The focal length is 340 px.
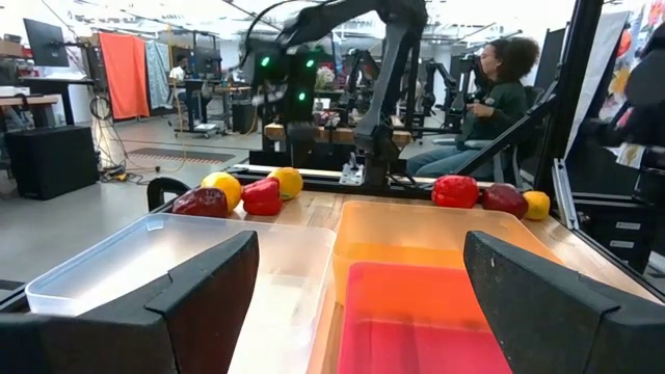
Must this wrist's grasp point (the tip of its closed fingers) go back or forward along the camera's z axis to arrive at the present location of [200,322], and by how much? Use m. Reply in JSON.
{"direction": "back", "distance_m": 0.040}

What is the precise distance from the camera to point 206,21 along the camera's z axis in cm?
478.4

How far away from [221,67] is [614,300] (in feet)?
18.32

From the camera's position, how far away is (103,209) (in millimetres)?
2796

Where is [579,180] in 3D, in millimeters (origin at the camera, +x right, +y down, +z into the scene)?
(2101, -82, 2861)

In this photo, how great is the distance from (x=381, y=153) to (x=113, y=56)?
446.0 cm

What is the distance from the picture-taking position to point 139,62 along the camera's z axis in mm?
4234

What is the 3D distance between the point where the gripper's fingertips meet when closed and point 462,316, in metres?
0.29

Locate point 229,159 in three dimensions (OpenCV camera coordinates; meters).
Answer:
(-1.360, -0.391, 4.337)

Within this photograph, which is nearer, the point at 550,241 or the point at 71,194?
the point at 550,241

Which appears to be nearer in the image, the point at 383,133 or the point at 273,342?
the point at 273,342

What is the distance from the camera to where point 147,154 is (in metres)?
4.51

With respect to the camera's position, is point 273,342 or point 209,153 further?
point 209,153

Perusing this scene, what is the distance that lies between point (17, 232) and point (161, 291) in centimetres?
318.3

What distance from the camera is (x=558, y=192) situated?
669 millimetres

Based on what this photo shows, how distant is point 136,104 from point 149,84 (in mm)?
364

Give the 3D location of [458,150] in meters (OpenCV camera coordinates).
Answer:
(0.814, -0.260, 2.203)

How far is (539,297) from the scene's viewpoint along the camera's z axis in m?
0.07

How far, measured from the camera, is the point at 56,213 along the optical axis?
2.69 m

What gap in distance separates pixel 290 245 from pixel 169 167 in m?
3.98

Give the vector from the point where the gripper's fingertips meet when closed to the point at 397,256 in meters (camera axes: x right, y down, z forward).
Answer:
(0.084, 0.080, 0.395)

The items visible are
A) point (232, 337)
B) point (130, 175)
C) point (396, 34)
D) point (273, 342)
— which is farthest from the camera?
point (130, 175)

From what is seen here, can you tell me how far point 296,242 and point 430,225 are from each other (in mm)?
232

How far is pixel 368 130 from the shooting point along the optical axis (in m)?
0.72

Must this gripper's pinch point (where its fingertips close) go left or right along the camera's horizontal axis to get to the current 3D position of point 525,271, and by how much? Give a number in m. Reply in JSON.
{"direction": "right", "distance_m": 0.034}

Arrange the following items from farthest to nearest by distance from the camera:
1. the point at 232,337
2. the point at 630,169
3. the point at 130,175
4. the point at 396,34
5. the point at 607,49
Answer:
the point at 130,175 > the point at 607,49 > the point at 630,169 > the point at 396,34 > the point at 232,337

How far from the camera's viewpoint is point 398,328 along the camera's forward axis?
350 millimetres
